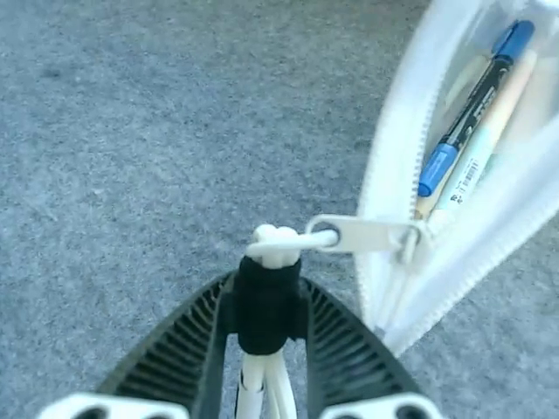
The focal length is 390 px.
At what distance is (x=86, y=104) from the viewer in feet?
1.04

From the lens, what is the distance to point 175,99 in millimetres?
321

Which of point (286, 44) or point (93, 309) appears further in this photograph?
point (286, 44)

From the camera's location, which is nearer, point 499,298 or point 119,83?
point 499,298

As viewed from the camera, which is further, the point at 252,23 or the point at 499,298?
the point at 252,23

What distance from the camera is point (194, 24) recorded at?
0.38 metres

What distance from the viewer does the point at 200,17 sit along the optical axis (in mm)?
384

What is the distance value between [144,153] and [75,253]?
8.6cm

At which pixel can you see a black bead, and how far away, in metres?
(266, 309), 0.109 metres

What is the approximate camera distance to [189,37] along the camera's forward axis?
367 mm

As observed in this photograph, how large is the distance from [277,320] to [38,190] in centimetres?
23.7

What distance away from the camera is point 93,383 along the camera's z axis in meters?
0.20

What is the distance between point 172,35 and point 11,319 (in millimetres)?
272

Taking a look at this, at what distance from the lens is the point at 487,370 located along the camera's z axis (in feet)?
0.68

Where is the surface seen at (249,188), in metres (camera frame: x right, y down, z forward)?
(-0.028, -0.015, 0.271)

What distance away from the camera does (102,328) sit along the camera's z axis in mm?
219

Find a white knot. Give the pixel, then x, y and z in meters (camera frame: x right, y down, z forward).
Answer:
[275,243], at (-0.004, 0.009, 0.106)

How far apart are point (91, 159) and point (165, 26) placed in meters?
0.17

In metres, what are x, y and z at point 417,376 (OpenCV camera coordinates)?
(0.066, 0.086, 0.205)
